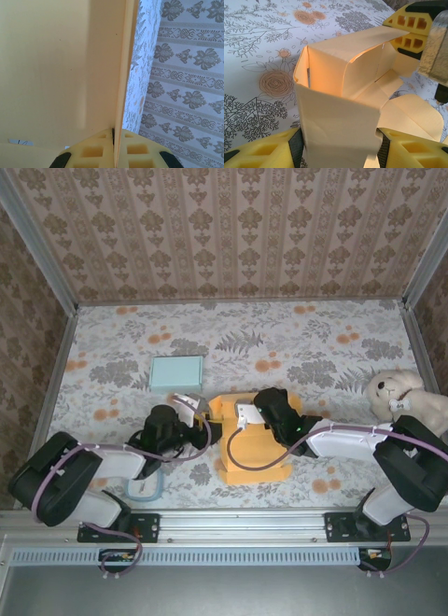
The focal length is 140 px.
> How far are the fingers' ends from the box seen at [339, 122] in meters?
0.027 meters.
